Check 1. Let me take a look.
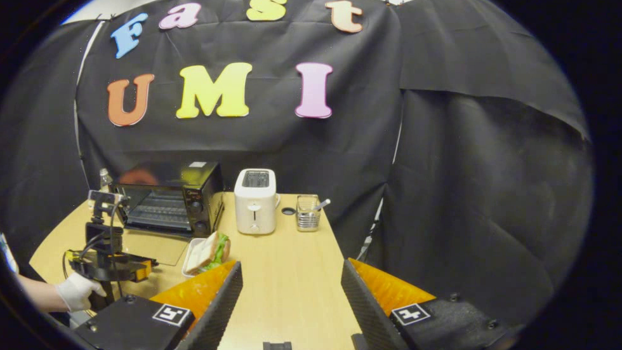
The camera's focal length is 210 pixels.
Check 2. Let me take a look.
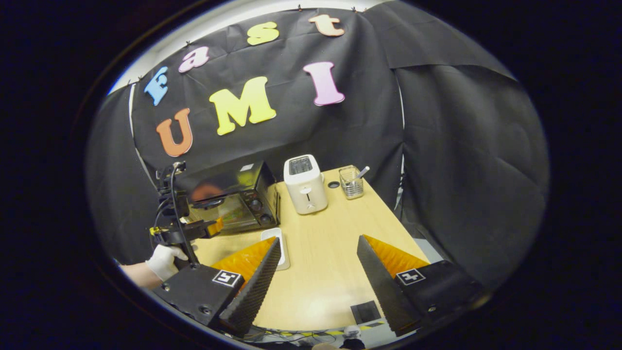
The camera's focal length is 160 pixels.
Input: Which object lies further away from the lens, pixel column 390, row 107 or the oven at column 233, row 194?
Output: pixel column 390, row 107
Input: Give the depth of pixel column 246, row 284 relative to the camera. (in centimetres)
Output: 6.5 cm
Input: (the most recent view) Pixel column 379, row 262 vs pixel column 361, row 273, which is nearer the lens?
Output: pixel column 379, row 262
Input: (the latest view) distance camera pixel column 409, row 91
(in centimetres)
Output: 62.2 cm
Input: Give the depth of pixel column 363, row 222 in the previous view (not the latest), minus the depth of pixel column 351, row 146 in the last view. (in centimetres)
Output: 30.9 cm
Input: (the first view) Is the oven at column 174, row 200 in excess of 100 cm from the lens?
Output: no
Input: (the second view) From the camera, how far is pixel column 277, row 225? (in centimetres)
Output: 55.9 cm
